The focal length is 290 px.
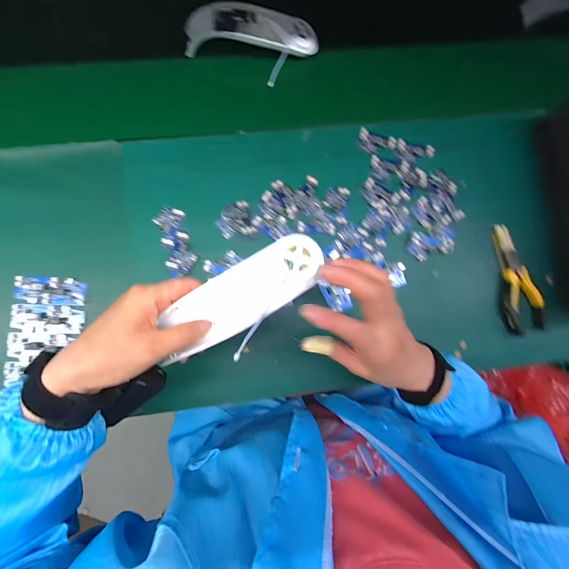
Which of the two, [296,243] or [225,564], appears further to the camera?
[296,243]

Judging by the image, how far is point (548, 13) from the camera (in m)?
0.480

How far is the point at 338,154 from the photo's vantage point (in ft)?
1.442

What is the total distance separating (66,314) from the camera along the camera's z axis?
1.279 feet

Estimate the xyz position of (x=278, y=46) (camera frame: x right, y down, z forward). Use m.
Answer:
(-0.009, -0.351, 0.425)

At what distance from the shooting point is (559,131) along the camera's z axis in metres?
0.427

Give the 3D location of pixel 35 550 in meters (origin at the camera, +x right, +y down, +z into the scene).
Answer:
(-0.203, 0.216, 0.234)

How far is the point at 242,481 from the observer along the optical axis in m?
0.245

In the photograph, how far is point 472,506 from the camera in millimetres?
207

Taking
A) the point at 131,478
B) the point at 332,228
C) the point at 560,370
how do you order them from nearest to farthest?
the point at 332,228
the point at 560,370
the point at 131,478

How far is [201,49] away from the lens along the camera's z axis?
0.453m

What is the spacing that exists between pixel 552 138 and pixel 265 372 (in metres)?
0.555

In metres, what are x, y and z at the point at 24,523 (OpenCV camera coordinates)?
(-0.196, 0.180, 0.217)

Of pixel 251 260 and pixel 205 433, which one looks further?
pixel 205 433

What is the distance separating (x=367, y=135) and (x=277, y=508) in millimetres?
477

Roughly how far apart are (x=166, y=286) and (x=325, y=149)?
0.328 metres

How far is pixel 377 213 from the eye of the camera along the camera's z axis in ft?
1.425

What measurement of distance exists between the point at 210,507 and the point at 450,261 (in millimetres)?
424

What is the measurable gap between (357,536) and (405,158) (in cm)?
46.2

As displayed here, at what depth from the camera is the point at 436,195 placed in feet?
1.456

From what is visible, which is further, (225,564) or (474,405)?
(474,405)

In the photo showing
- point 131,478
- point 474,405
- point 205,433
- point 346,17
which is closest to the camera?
point 474,405

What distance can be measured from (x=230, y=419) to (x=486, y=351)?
41.6cm
